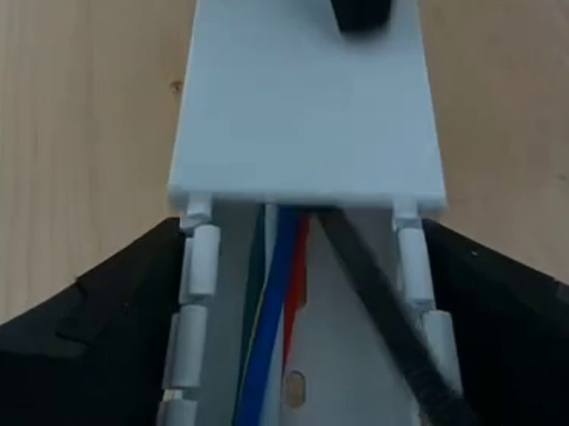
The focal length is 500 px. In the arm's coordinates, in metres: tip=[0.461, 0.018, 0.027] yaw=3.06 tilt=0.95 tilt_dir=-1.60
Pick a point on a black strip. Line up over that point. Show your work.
Black strip: at (380, 311)
Where the gripper would land: (305, 240)
Gap right in the picture ≈ 0.013 m
Gap up in the picture ≈ -0.019 m
Picture right, in the arm's axes = (cos(yaw), sin(yaw)) = (cos(3.06), sin(3.06)) = (-0.997, 0.082)
Picture up, in the arm's axes = (-sin(yaw), cos(yaw)) = (-0.082, -0.997)
Move = gap right × picture right + gap up × picture up = 0.013 × (-0.997, 0.082) + (-0.019) × (-0.082, -0.997) = (-0.011, 0.020) m
Goal = tip + move = (0.461, 0.018) + (-0.011, 0.020) = (0.450, 0.038) m
Length of the move = √((-0.011)² + 0.020²) = 0.023 m
Lined up before moving (within 0.02 m)? 0.023 ≥ 0.02, so no
